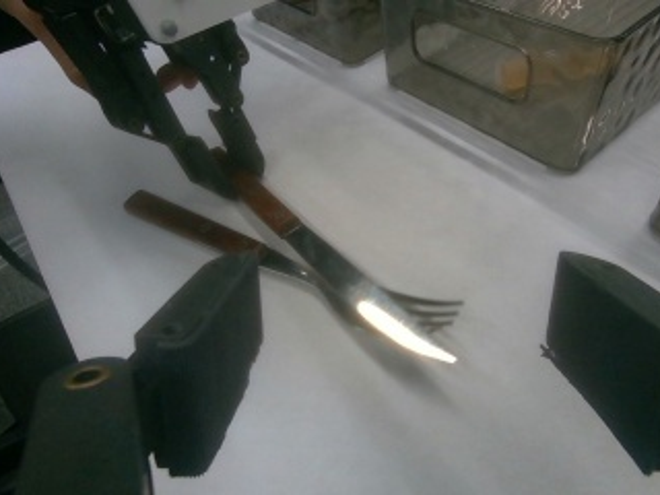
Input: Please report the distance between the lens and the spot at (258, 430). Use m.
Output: 0.180
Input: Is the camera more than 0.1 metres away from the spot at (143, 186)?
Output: Yes.
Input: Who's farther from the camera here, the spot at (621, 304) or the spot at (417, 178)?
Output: spot at (417, 178)
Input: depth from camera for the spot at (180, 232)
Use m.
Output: 0.257
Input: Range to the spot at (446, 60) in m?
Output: 0.256
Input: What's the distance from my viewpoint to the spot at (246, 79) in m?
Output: 0.355
